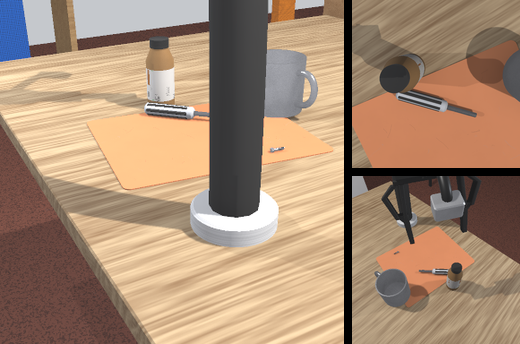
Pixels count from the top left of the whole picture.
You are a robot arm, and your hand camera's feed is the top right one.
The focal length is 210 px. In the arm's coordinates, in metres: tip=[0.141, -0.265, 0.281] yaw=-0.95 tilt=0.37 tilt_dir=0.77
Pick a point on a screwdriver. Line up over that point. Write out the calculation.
Screwdriver: pixel (430, 102)
Where the gripper would land: (443, 79)
Offset right in the picture: about -0.020 m
Offset up in the picture: about -0.031 m
Picture right, in the arm's axes = (cos(yaw), sin(yaw)) = (cos(-0.95), sin(-0.95)) = (0.582, -0.813)
Picture up, in the arm's axes = (-sin(yaw), cos(yaw)) = (0.813, 0.582)
Move = offset right * picture right + offset up * picture up = -0.020 * (0.582, -0.813) + (-0.031) * (0.813, 0.582) = (-0.037, -0.002) m
New position = tip + move = (0.141, -0.265) + (-0.037, -0.002) = (0.104, -0.267) m
Distance to move = sqrt((-0.037)^2 + (-0.002)^2) = 0.037 m
Lined up already (within 0.02 m)? 0.037 >= 0.02, so no
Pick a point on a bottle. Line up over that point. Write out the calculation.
Bottle: pixel (402, 73)
Where the gripper would land: (443, 79)
Offset right in the picture: about -0.041 m
Offset up in the picture: about 0.025 m
Picture right, in the arm's axes = (cos(yaw), sin(yaw)) = (cos(-0.95), sin(-0.95)) = (0.582, -0.813)
Picture up, in the arm's axes = (-sin(yaw), cos(yaw)) = (0.813, 0.582)
Move = offset right * picture right + offset up * picture up = -0.041 * (0.582, -0.813) + 0.025 * (0.813, 0.582) = (-0.004, 0.048) m
New position = tip + move = (0.141, -0.265) + (-0.004, 0.048) = (0.137, -0.217) m
Distance to move = sqrt((-0.004)^2 + 0.048^2) = 0.048 m
Lined up already (within 0.02 m)? 0.048 >= 0.02, so no
